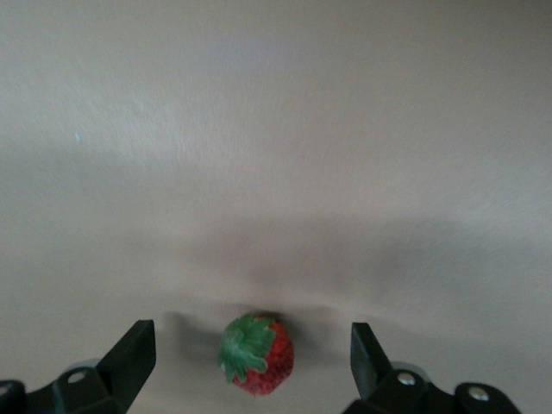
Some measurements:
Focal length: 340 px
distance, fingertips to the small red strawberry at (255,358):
0.026 metres
